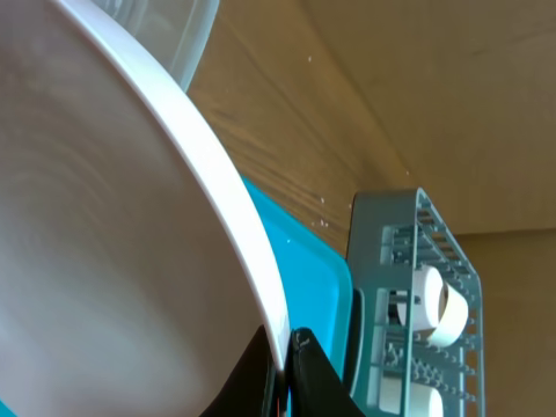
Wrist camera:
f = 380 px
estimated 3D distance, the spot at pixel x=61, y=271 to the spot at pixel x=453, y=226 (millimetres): 1104
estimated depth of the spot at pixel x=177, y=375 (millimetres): 138
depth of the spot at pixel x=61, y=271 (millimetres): 147
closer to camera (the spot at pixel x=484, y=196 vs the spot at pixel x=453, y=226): spot at pixel x=484, y=196
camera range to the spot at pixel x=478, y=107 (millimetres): 658
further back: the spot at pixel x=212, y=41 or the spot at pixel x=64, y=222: spot at pixel x=212, y=41
